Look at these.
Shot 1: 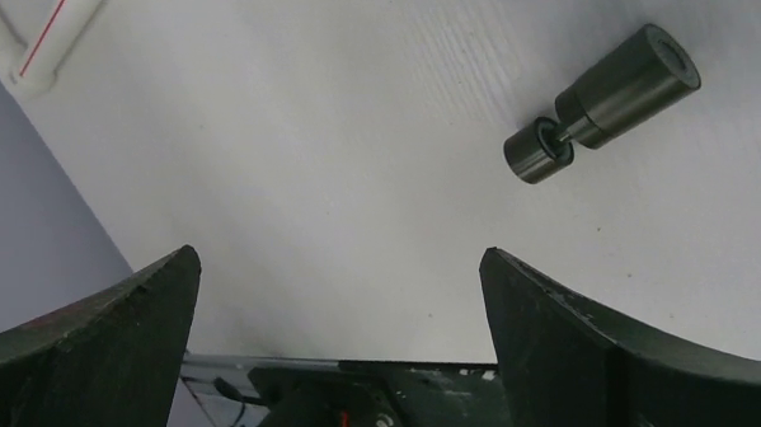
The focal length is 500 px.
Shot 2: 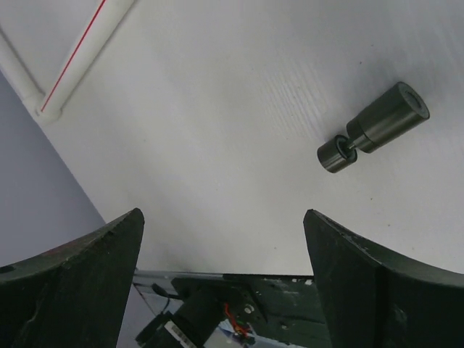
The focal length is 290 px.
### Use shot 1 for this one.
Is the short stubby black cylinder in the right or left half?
right

